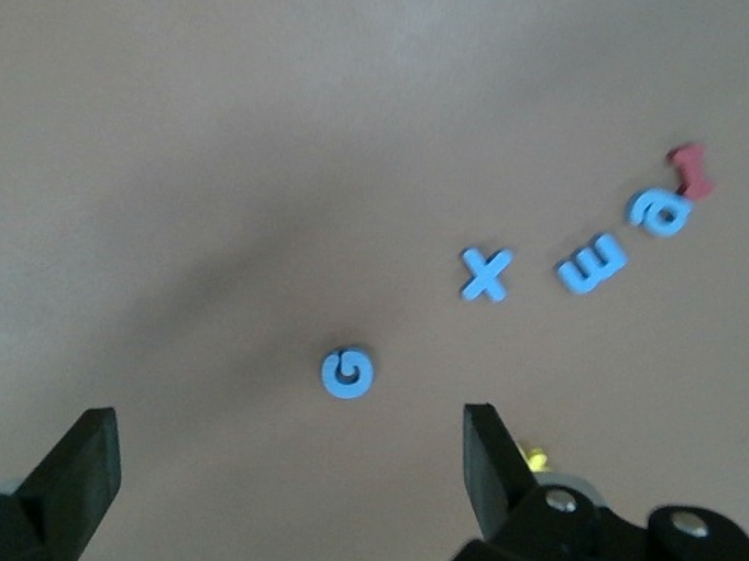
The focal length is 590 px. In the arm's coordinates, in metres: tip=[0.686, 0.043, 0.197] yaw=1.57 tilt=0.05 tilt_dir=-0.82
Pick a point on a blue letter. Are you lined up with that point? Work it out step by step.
Blue letter: at (581, 273)
Where the gripper would land: (321, 249)
Error right in the image ≈ 0.161 m
Error up in the image ≈ -0.018 m
Image right, in the arm's axes = (cos(yaw), sin(yaw)) = (cos(1.57), sin(1.57)) = (0.001, 1.000)
Image up, in the arm's axes = (-sin(yaw), cos(yaw)) = (-1.000, 0.001)
Move = error right × image right + error up × image up = 0.161 × (0.001, 1.000) + (-0.018) × (-1.000, 0.001) = (0.018, 0.161) m
Target = tip + move = (0.686, 0.043) + (0.018, 0.161) = (0.704, 0.204) m
Distance to move = √(0.018² + 0.161²) = 0.162 m
Lined up (within 0.02 m)? 0.162 ≥ 0.02, so no
